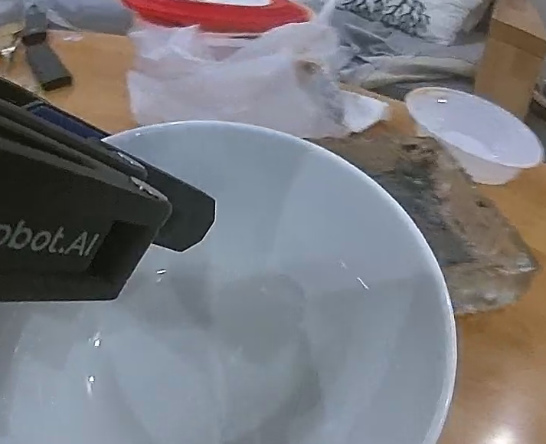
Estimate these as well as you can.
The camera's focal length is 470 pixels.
Tell me if the point at <363, 312> is beyond 200 mm from the camera. Answer yes or no.
=> no
Tell me whether the point at <361, 10> is closer to the camera than the point at <12, 327>. Answer yes or no.
=> no
Tell me how far into the scene the point at <525, 350> sits, measured from the camera.
=> about 271 mm
